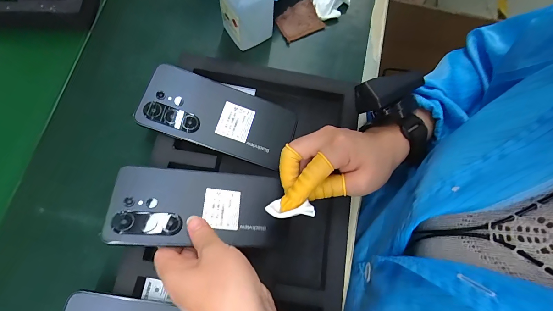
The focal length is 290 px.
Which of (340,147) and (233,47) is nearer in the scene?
(340,147)

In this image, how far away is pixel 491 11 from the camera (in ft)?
4.757

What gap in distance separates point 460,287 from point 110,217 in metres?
0.276

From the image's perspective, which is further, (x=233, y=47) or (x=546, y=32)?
(x=233, y=47)

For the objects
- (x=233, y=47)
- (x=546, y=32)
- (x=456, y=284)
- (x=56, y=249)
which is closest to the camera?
(x=456, y=284)

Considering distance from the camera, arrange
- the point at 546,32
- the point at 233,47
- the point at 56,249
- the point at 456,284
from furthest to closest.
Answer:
1. the point at 233,47
2. the point at 56,249
3. the point at 546,32
4. the point at 456,284

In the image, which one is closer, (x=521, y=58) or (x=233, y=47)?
(x=521, y=58)

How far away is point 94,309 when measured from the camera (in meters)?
0.258

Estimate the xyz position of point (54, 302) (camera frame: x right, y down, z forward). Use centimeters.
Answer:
(-22.9, 15.1, 30.0)

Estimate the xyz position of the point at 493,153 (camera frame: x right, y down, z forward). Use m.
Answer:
(0.150, -0.001, 0.201)

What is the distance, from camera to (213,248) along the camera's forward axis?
232 mm

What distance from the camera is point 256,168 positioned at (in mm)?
326

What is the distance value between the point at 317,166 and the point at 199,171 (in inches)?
5.10

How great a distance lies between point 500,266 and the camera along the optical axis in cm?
17.7

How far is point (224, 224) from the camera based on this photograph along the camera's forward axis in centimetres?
28.5

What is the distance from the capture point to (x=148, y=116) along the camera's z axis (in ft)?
1.016

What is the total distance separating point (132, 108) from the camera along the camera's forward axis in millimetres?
369

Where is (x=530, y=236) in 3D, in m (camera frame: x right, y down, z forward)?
(0.153, 0.049, 0.175)

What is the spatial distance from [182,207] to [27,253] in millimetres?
188

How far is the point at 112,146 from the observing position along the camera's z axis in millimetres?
354

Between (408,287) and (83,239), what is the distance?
0.325 metres

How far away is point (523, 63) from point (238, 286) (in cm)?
28.7

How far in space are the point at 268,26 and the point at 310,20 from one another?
6.7 centimetres
